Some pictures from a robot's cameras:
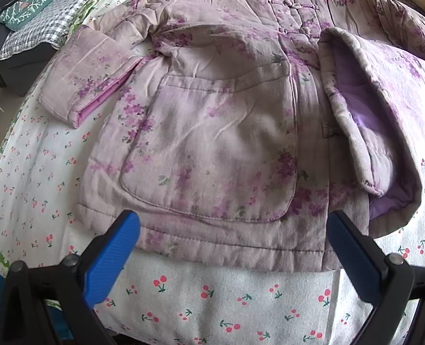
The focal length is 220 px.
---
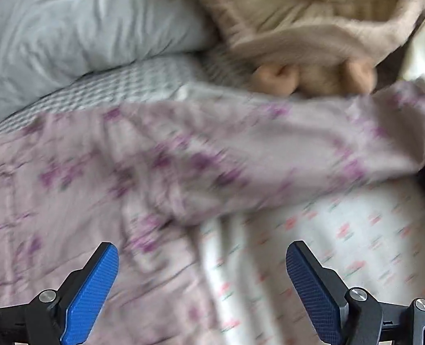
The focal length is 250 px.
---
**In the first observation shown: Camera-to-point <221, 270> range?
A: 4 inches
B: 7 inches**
B

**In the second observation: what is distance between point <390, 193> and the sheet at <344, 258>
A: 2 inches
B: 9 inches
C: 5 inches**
C

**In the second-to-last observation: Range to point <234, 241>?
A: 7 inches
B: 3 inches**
A

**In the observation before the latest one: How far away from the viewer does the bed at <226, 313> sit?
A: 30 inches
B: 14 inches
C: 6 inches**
C

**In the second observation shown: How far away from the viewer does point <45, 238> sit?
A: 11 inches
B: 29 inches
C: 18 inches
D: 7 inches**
A

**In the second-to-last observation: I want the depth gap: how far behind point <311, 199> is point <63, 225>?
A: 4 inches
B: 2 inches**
B

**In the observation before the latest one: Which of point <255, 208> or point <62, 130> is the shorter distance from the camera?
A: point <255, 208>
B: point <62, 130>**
A

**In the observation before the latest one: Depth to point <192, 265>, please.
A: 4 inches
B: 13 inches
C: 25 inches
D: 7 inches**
D

